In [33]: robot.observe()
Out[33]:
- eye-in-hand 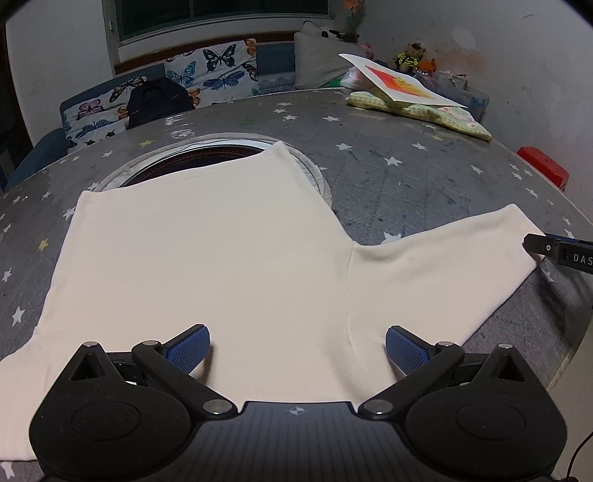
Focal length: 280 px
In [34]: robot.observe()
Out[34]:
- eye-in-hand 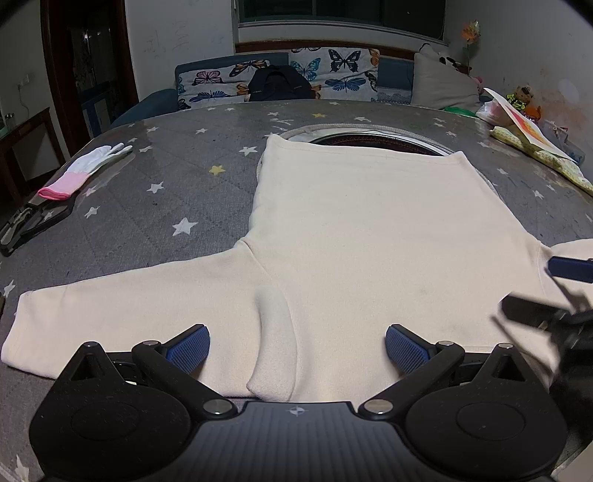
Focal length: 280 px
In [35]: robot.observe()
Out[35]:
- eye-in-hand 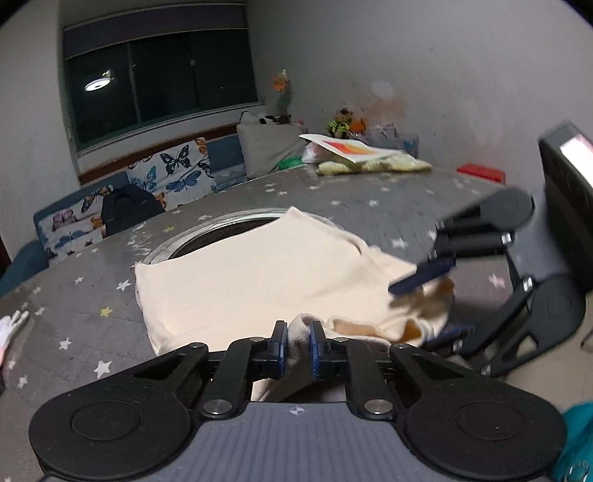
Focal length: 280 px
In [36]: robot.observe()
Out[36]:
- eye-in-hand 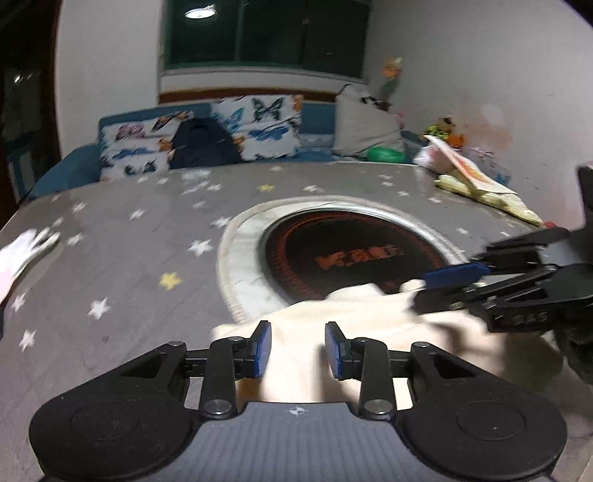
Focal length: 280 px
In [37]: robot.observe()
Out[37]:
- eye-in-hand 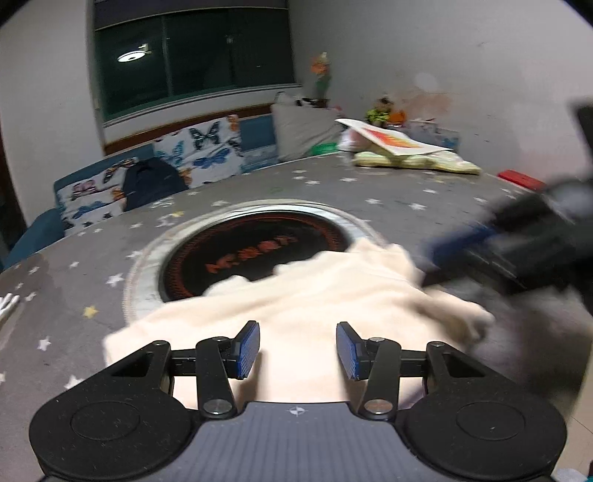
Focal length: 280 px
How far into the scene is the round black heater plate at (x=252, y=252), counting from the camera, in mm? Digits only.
310

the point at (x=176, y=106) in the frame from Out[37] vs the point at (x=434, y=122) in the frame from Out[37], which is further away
point at (x=176, y=106) in the frame from Out[37]

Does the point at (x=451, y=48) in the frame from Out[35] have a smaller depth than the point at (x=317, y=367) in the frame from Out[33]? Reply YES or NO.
NO

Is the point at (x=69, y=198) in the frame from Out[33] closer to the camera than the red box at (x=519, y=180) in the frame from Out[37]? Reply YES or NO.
YES

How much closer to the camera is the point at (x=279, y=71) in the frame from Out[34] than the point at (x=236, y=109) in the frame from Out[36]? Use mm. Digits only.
212

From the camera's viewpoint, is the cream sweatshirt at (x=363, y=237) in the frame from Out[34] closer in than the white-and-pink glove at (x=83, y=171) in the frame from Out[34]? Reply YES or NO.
YES

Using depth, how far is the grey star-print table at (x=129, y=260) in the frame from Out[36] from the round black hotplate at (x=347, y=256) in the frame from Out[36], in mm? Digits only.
238

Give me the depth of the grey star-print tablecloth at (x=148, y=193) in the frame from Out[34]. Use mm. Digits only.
275

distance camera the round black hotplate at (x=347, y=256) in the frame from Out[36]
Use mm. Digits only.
303

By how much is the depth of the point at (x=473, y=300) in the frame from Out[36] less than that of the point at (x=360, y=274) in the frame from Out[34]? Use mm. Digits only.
35

